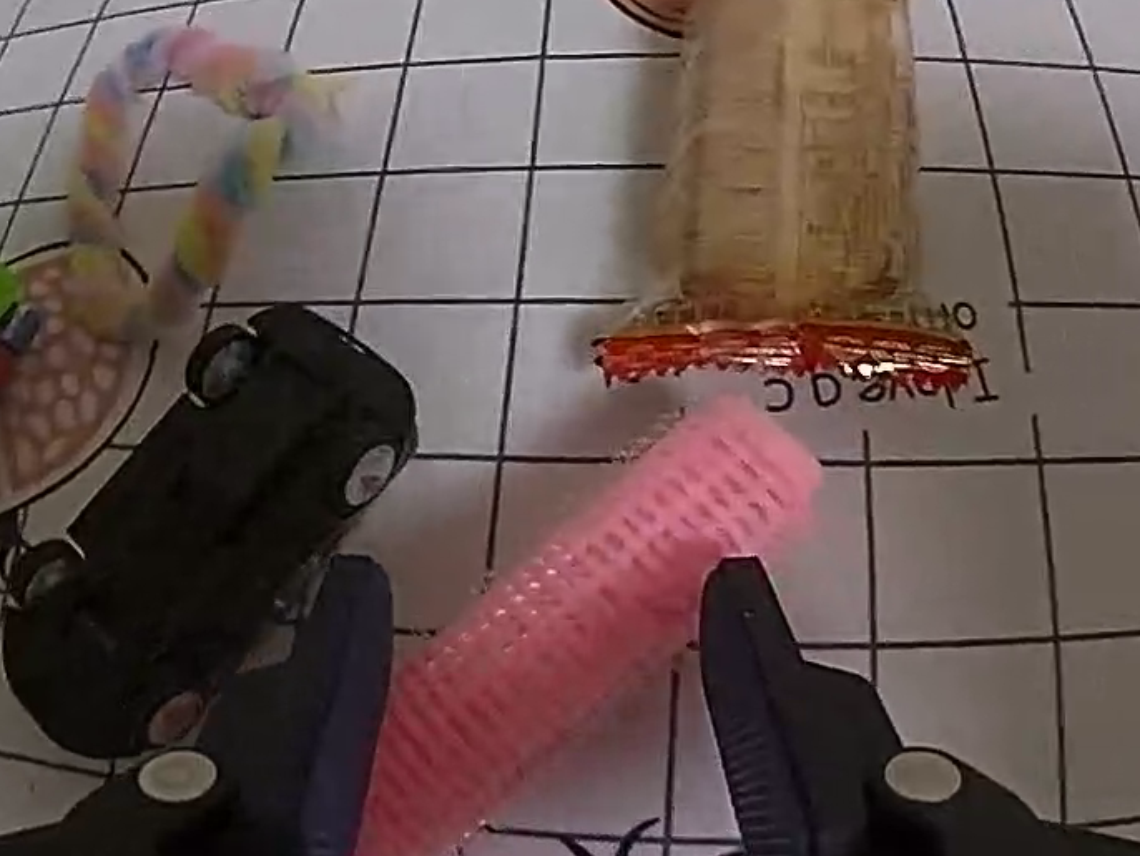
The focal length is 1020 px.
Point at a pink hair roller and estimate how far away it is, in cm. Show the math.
Position in the image: (590, 612)
Opposite edges: (468, 612), (579, 731)
Size in pixels = sqrt((579 - 468)**2 + (731 - 612)**2) = 163 px
Real size ~ 2.1 cm
Depth = focal length * real size / size in pixels = 1020 * 2.1 / 163 = 13.1 cm
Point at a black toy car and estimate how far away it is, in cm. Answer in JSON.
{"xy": [211, 531], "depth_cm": 13.7}
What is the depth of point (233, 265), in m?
0.191
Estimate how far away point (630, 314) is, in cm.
17.4
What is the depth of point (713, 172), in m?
0.159
